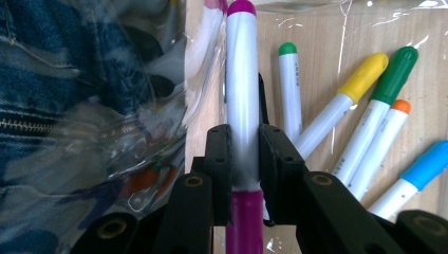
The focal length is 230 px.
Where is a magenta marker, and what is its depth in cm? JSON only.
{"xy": [244, 230], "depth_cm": 9.9}
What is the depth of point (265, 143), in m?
0.093
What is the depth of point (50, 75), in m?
0.169
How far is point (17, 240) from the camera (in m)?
0.174
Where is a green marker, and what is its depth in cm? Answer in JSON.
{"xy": [392, 79], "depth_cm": 17.6}
